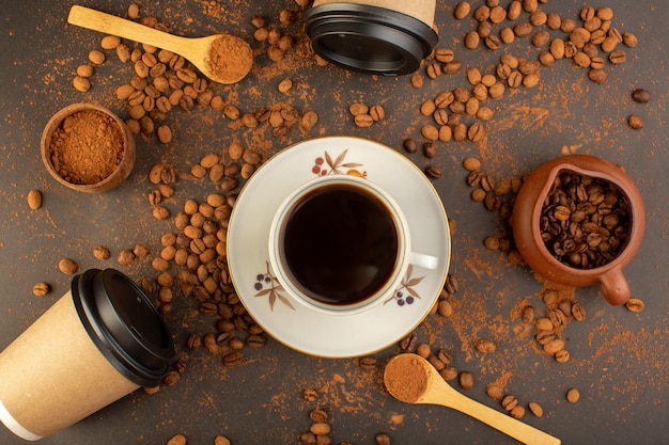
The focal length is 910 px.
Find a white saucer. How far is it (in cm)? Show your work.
Location: (311, 320)
Edges: (305, 352), (369, 141)
Apparent size = sqrt((369 - 305)^2 + (352 - 141)^2) = 220 px
Actual size ≈ 14.6 cm
Distance = focal length * actual size / apparent size = 910 * 14.6 / 220 = 60.4 cm
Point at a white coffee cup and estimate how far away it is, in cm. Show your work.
Location: (342, 244)
Edges: (269, 234), (438, 259)
Apparent size = sqrt((438 - 269)^2 + (259 - 234)^2) = 171 px
Actual size ≈ 10.9 cm
Distance = focal length * actual size / apparent size = 910 * 10.9 / 171 = 58.0 cm
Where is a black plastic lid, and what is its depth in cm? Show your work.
Location: (123, 324)
Edges: (84, 272), (161, 378)
Apparent size = sqrt((161 - 84)^2 + (378 - 272)^2) = 131 px
Actual size ≈ 8.3 cm
Distance = focal length * actual size / apparent size = 910 * 8.3 / 131 = 57.7 cm
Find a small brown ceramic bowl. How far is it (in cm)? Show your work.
Location: (534, 233)
Edges: (540, 167), (624, 302)
Apparent size = sqrt((624 - 540)^2 + (302 - 167)^2) = 159 px
Actual size ≈ 10.6 cm
Distance = focal length * actual size / apparent size = 910 * 10.6 / 159 = 60.7 cm
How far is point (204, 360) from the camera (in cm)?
64.2
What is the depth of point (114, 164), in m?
0.617
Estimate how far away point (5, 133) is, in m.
0.647
